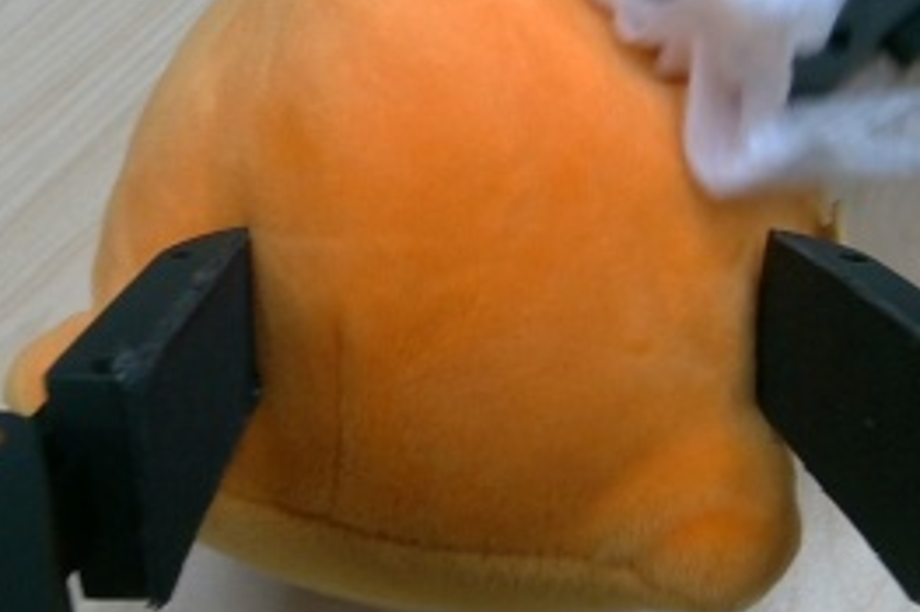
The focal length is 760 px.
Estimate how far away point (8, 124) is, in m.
0.231
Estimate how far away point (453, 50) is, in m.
0.086
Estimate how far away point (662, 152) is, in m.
0.087
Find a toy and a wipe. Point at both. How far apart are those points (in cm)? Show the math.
Toy: pixel (449, 243), depth ≈ 8.4 cm
Wipe: pixel (746, 19), depth ≈ 9.5 cm
Offset across the image ≈ 4.7 cm
Depth offset = 9.5 - 8.4 = 1.1 cm
Straight-line distance = sqrt(offset across the image^2 + depth offset^2) = sqrt(4.7^2 + 1.1^2) = 4.8 cm
